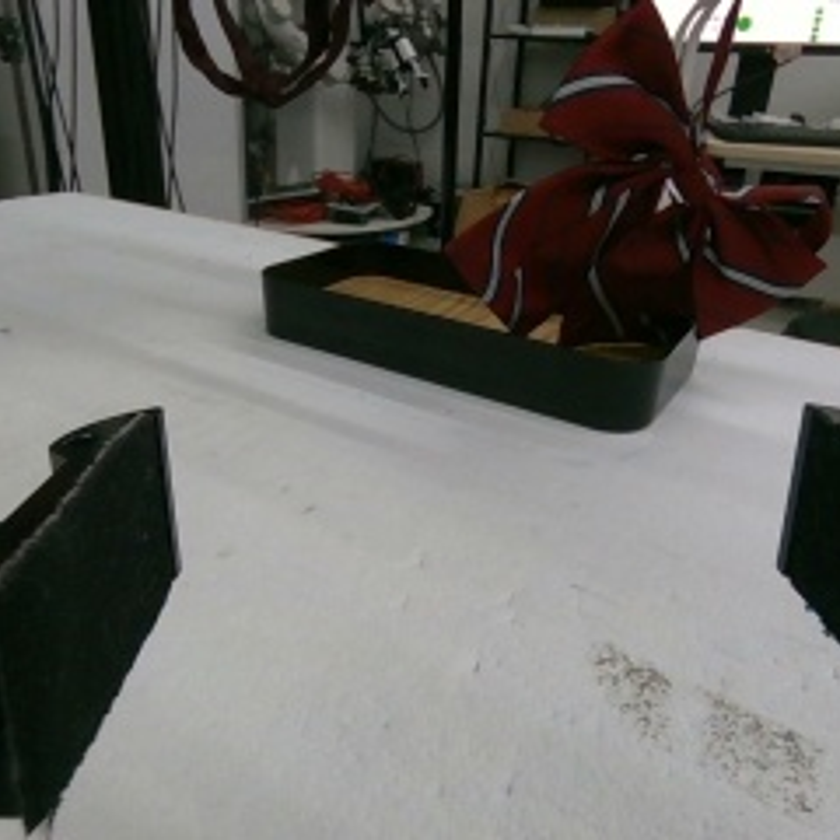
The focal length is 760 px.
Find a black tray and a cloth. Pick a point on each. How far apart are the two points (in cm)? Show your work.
Black tray: at (586, 390), depth ≈ 29.3 cm
Cloth: at (638, 250), depth ≈ 30.0 cm
Difference in the image plane ≈ 6.0 cm
Depth difference = 30.0 − 29.3 = 0.7 cm
Total distance = √(difference in the image plane² + depth difference²) = √(6.0² + 0.7²) = 6.0 cm
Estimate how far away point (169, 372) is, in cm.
33.4
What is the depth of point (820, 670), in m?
0.18
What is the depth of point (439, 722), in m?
0.17
